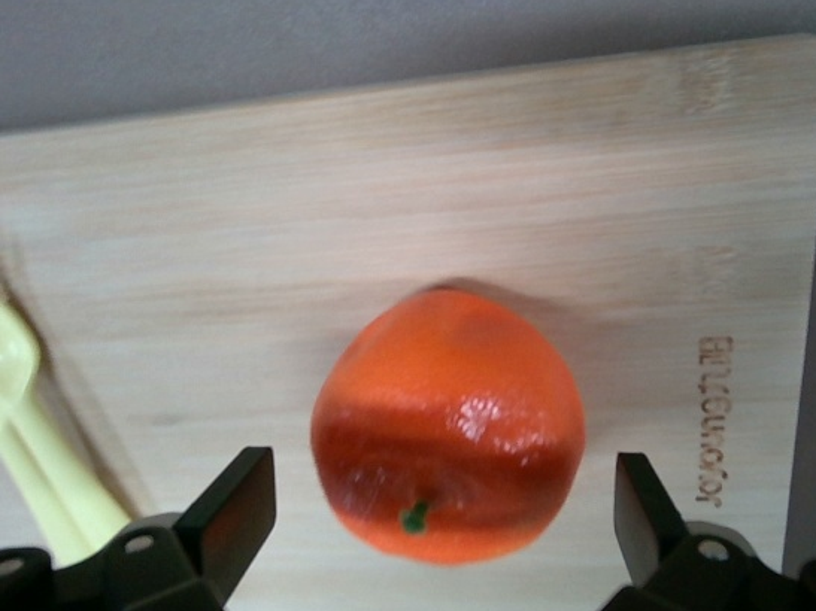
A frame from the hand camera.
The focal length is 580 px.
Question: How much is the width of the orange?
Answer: 7.0 cm wide.

